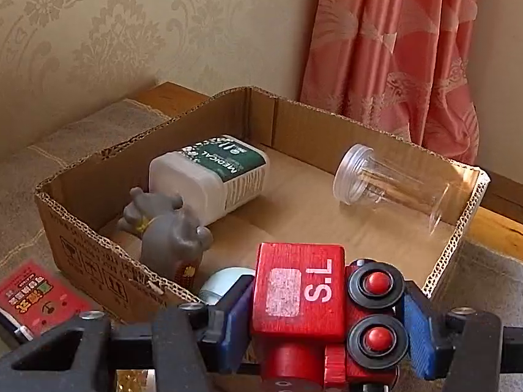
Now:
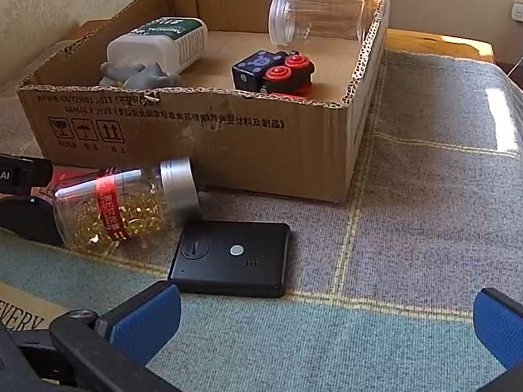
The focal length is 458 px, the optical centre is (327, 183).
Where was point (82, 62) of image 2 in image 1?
[120, 168]
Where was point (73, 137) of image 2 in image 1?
[80, 265]
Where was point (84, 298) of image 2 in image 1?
out of view
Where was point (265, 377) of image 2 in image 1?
out of view
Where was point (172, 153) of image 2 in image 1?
hidden
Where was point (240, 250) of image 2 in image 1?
out of view
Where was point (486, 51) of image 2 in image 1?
out of view
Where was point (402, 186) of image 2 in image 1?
out of view
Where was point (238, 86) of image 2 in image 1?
hidden
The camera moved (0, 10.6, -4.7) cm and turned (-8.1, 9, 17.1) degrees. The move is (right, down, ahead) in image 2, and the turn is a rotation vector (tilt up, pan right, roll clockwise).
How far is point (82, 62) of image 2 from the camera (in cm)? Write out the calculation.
Same point in image 1: (120, 168)
Lens distortion: too large to triangulate
Depth by eye ≈ 34.8 cm
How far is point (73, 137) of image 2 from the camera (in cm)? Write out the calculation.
Same point in image 1: (80, 265)
Lens distortion: too large to triangulate
Depth by eye ≈ 29.9 cm
